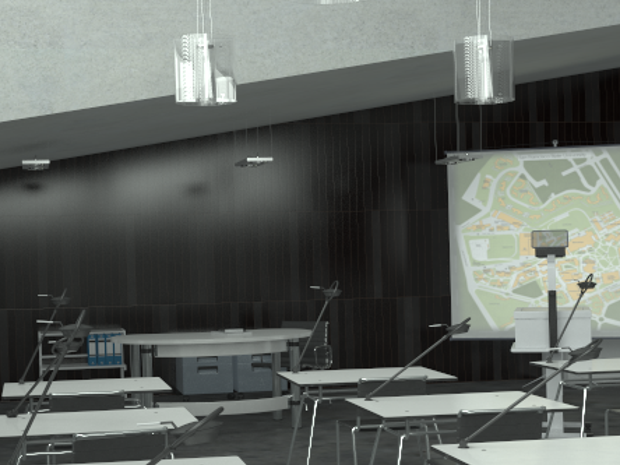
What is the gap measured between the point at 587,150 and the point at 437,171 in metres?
1.58

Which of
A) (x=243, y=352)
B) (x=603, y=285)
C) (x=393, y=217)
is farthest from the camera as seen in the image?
(x=393, y=217)

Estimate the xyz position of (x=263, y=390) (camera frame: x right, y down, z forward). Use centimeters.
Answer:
(-44, 148, 1156)

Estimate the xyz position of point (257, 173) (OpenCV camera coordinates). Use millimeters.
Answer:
(-518, -575, 12170)

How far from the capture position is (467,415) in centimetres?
542

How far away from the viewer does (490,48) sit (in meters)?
7.30

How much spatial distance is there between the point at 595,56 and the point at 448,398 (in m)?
5.95

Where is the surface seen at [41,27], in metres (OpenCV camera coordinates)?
(-1.71, -1.30, 7.80)

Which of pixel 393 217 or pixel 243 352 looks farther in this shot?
pixel 393 217

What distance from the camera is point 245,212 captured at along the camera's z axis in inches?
478

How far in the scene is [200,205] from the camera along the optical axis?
474 inches

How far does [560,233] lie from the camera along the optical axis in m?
8.92

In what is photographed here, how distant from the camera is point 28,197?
38.3 ft

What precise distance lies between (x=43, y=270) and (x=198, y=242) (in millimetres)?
1516

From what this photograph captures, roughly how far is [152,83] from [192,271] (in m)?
4.28

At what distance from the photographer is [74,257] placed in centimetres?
1175

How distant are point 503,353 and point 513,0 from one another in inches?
200

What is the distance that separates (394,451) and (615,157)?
4.49 meters

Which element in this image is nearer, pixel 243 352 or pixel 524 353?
pixel 243 352

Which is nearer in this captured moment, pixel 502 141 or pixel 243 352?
pixel 243 352

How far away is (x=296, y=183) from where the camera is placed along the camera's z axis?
1226 cm

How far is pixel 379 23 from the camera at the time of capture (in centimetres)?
830

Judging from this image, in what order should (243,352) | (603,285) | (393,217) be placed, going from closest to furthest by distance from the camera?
(243,352), (603,285), (393,217)
